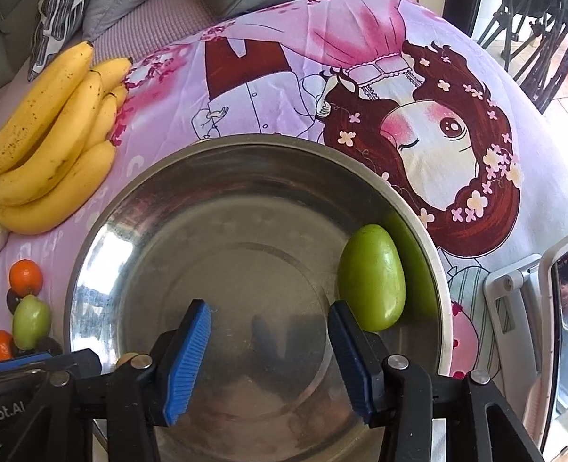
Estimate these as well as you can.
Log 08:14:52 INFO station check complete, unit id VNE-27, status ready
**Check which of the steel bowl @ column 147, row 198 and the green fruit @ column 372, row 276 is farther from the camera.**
steel bowl

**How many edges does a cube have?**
Twelve edges

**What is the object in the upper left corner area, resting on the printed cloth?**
It is a bunch of yellow bananas.

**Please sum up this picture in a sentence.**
A gripper is held over a shiny metal bowl with a green fruit in it, on a pink cloth printed with cartoon figures.

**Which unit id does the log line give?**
The unit id is VNE-27.

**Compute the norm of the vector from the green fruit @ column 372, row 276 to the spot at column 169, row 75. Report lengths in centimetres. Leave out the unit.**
28.7

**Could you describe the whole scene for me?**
A round metal bowl sits on a pinkish cloth printed with cartoon characters, with a smooth green fruit inside it. Yellow bananas and some smaller red, orange and green items lie to the left of the bowl. The dark fingers of a gripper, one with a blue inner face, reach in from the bottom.

